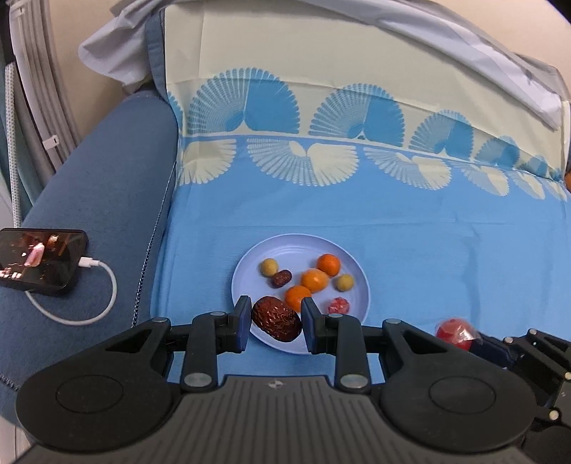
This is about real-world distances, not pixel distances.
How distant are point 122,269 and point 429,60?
0.817 meters

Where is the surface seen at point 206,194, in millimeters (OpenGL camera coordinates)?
(-143, 87, -516)

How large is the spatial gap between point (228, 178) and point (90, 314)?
411 millimetres

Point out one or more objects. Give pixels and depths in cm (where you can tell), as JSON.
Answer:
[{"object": "pale blue round plate", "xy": [352, 266], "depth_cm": 40.2}, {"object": "large wrinkled dark-red date", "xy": [275, 319]}, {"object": "smaller date", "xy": [281, 278], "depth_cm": 37.8}]

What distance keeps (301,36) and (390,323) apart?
24.34 inches

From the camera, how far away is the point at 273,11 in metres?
0.427

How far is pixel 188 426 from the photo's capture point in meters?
0.043

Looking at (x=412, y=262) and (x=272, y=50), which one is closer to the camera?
(x=412, y=262)

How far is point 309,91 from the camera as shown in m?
0.556

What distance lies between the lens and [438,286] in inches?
15.74

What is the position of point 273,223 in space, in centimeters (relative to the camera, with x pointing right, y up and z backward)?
(-0.9, 2.6, -47.8)

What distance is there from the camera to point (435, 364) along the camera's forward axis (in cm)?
6.0

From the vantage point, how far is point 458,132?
63.8 centimetres

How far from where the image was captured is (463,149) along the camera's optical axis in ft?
2.214

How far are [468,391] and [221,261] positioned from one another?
39.2 cm

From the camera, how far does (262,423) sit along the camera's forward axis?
0.046 metres

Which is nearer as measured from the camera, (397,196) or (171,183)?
(171,183)

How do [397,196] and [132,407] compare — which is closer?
[132,407]
